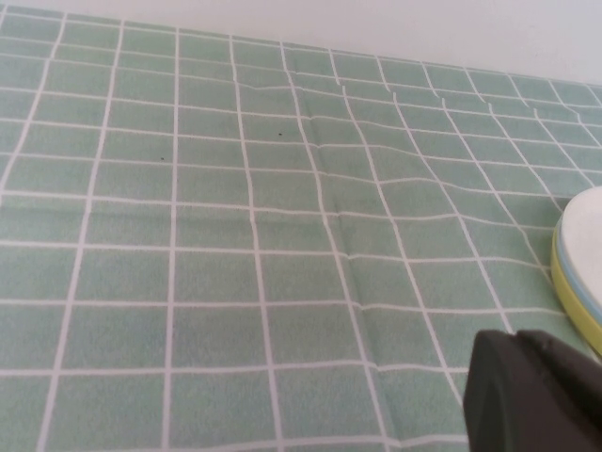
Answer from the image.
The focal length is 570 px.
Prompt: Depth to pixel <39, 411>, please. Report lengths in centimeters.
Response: Depth: 24.0 centimeters.

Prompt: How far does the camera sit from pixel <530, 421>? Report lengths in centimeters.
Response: The depth is 7.9 centimeters.

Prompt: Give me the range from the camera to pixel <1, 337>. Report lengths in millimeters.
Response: I'd say 263 millimeters.

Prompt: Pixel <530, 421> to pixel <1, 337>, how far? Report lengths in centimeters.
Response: 25.1 centimeters

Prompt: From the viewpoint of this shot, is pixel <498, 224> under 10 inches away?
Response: No

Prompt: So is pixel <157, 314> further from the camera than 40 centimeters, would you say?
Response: No

